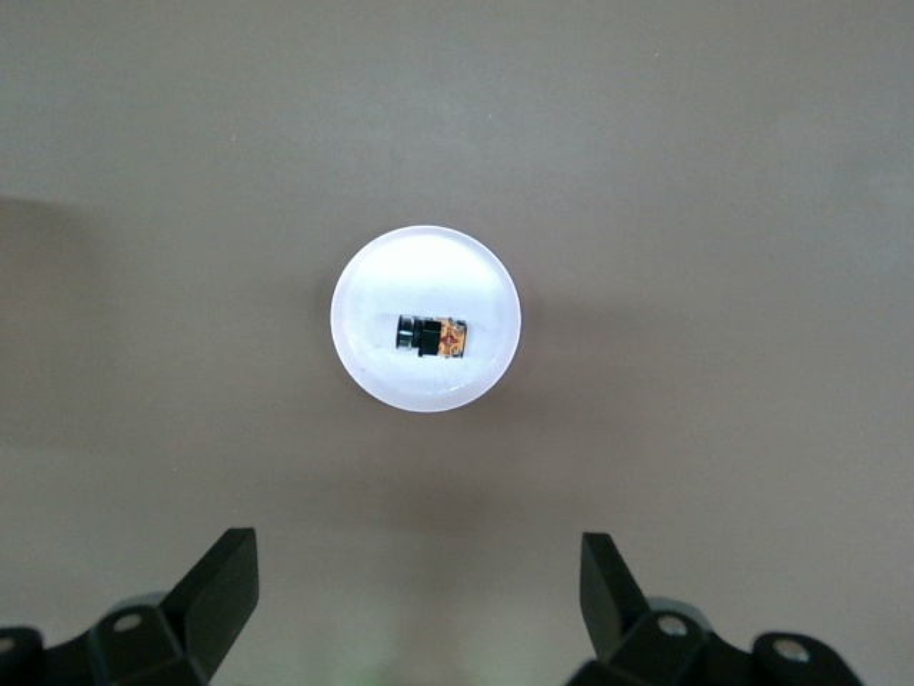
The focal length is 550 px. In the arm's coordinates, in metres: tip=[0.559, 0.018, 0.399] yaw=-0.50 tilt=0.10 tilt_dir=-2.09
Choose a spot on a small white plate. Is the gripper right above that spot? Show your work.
Small white plate: at (373, 370)
Where the gripper would land: (445, 322)
Error right in the image ≈ -0.075 m
Error up in the image ≈ -0.051 m
Image right, in the arm's axes = (cos(yaw), sin(yaw)) = (cos(-0.50), sin(-0.50)) = (0.878, -0.479)
Image up, in the arm's axes = (-sin(yaw), cos(yaw)) = (0.479, 0.878)
Move = error right × image right + error up × image up = -0.075 × (0.878, -0.479) + (-0.051) × (0.479, 0.878) = (-0.090, -0.009) m
New position = tip + move = (0.559, 0.018) + (-0.090, -0.009) = (0.469, 0.009) m
Length of the move = √((-0.090)² + (-0.009)²) = 0.090 m
Lined up (within 0.02 m)? 0.090 ≥ 0.02, so no
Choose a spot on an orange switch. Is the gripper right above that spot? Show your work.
Orange switch: at (430, 336)
Where the gripper would land: (445, 322)
Error right in the image ≈ -0.014 m
Error up in the image ≈ -0.011 m
Image right, in the arm's axes = (cos(yaw), sin(yaw)) = (cos(-0.50), sin(-0.50)) = (0.878, -0.479)
Image up, in the arm's axes = (-sin(yaw), cos(yaw)) = (0.479, 0.878)
Move = error right × image right + error up × image up = -0.014 × (0.878, -0.479) + (-0.011) × (0.479, 0.878) = (-0.018, -0.003) m
New position = tip + move = (0.559, 0.018) + (-0.018, -0.003) = (0.541, 0.015) m
Length of the move = √((-0.018)² + (-0.003)²) = 0.018 m
Lined up (within 0.02 m)? 0.018 < 0.02, so yes
